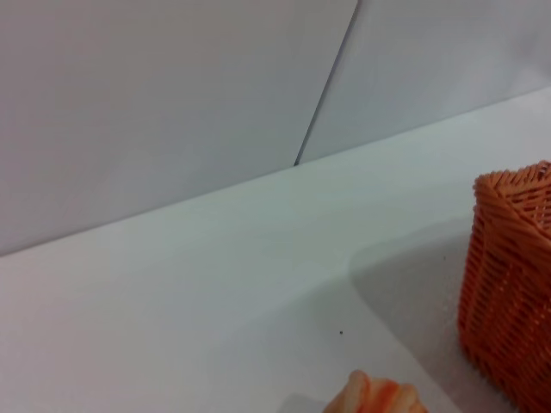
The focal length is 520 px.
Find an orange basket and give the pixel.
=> x=511, y=274
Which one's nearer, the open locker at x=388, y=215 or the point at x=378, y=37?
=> The camera can't see the open locker from here.
